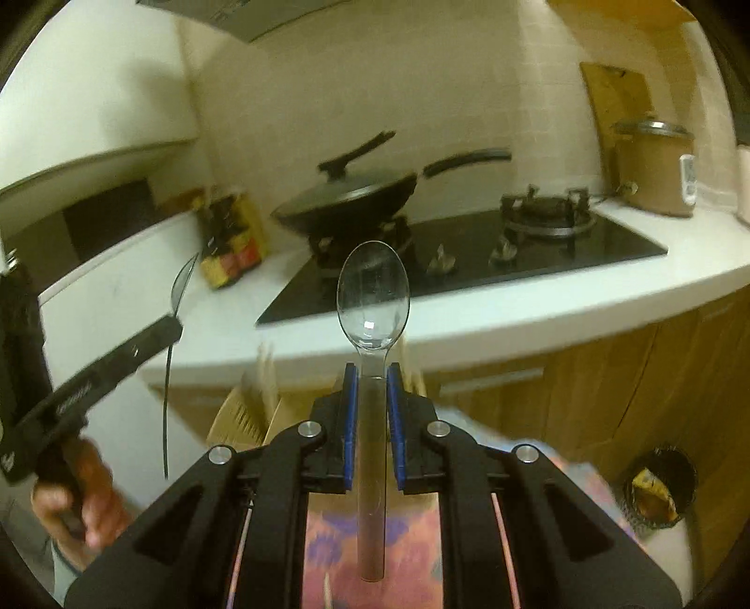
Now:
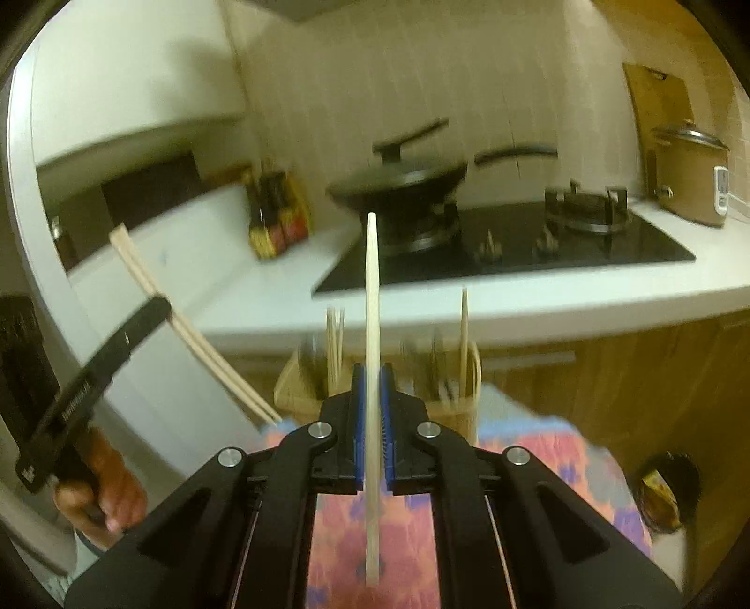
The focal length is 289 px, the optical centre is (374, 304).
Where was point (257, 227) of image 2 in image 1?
[208, 255]
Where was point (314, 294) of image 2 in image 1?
[258, 325]
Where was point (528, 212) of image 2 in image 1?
[484, 221]
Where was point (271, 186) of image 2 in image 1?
[223, 212]
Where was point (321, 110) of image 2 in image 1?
[271, 130]
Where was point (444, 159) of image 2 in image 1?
[392, 173]
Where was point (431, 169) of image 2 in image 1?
[378, 184]
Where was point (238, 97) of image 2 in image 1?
[190, 120]
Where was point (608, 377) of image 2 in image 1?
[582, 386]
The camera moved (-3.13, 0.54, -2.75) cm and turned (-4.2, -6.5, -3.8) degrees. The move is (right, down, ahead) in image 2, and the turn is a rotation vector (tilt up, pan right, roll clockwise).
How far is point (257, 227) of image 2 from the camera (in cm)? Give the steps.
In image 1: (208, 255)
Lens distortion: too large to triangulate
Depth ≈ 76.0 cm
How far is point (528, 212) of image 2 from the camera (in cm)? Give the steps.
In image 1: (484, 221)
Lens distortion: too large to triangulate
Depth ≈ 58.9 cm
